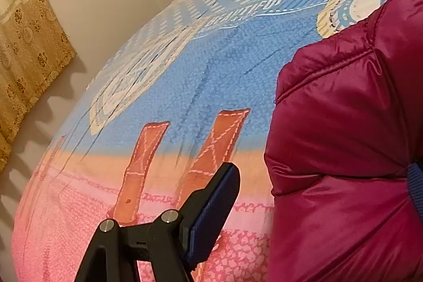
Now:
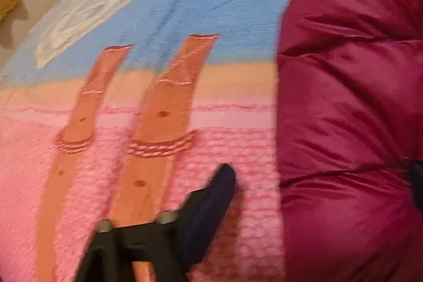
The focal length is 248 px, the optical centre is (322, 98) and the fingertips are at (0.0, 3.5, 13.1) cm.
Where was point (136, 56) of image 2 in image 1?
[171, 137]
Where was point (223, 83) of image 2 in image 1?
[250, 176]
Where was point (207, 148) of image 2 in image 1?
[233, 253]
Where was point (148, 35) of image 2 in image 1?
[182, 110]
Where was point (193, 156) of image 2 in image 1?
[221, 259]
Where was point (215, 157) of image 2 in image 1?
[239, 261]
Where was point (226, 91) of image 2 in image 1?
[253, 186]
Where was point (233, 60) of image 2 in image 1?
[260, 146]
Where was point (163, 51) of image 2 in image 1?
[196, 131]
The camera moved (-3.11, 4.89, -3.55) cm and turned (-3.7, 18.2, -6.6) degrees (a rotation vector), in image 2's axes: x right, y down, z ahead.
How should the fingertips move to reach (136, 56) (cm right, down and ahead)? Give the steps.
Match in image 1: (171, 137)
Lens distortion: too large to triangulate
Depth ≈ 20.0 cm
Right of the camera ≈ -19.1 cm
Down from the camera ≈ -4.3 cm
From the fingertips = (right, down, depth) - fingertips = (-19.1, -4.3, 20.0) - (0.0, 3.5, 13.1) = (-19.1, -7.8, 6.9) cm
Would closing now pinch that exact spot? no
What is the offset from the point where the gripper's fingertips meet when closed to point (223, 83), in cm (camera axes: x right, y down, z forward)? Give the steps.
Match in image 1: (250, 176)
Lens distortion: small
With the camera's turn undone = (250, 176) rotated by (3.7, -18.2, 6.6) degrees = (145, 155)
Disparity in x = 145 - 223 = -78 px
Pixels from centre = 145 - 322 = -177 px
Depth = (focal length × move right - pixels from centre × move ahead) / disparity = (248 × (-3.11) - (-177) × (-3.55)) / (-78) = (-771.28 - 628.35) / (-78) = -1399.63 / (-78) = 17.9 cm
Right of the camera ≈ -7.6 cm
Down from the camera ≈ -1.1 cm
From the fingertips = (right, down, depth) - fingertips = (-7.6, -1.1, 17.9) - (0.0, 3.5, 13.1) = (-7.6, -4.6, 4.8) cm
Would closing now pinch that exact spot? no
